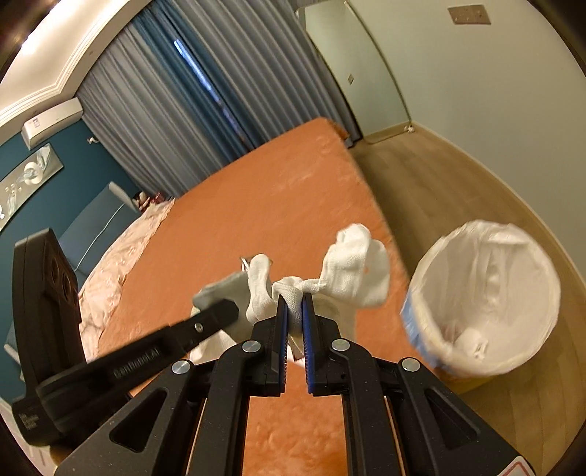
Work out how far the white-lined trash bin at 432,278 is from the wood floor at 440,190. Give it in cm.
103
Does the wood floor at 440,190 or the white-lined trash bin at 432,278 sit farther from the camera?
wood floor
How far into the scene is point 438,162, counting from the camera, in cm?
123
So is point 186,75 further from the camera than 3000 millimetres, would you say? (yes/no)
No.
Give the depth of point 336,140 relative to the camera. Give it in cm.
96
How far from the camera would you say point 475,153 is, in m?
0.95
